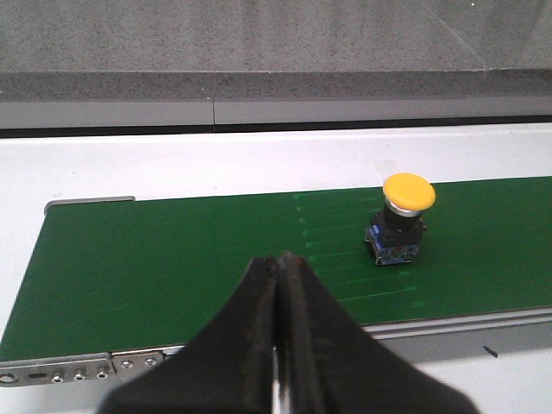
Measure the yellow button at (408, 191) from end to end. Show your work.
Physical size ≈ 3.6 cm
Edges: (384, 191), (434, 191)
Apparent size = 434 - 384 = 50 px
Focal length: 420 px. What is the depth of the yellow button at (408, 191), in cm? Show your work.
Depth = focal length * physical size / apparent size = 420 * 3.6 / 50 = 30.2 cm
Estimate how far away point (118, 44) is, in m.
0.570
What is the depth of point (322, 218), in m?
0.391
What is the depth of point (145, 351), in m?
0.289
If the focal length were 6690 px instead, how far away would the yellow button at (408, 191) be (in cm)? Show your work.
Depth = focal length * physical size / apparent size = 6690 * 3.6 / 50 = 481.7 cm
